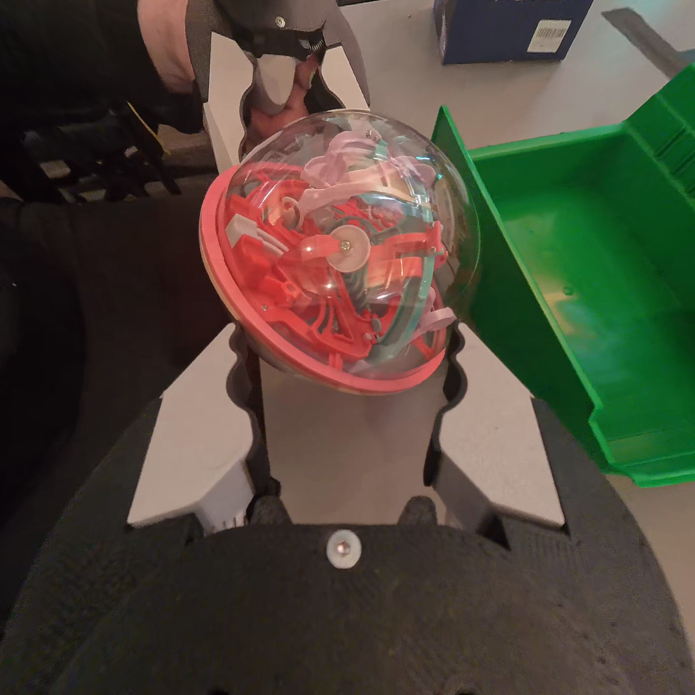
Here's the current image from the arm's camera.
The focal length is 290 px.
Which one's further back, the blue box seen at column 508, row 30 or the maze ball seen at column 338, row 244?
The blue box
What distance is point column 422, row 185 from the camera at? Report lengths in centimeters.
Approximately 13.7 centimeters
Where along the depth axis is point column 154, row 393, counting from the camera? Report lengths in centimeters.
Approximately 27.7 centimeters
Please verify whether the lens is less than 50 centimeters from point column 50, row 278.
Yes
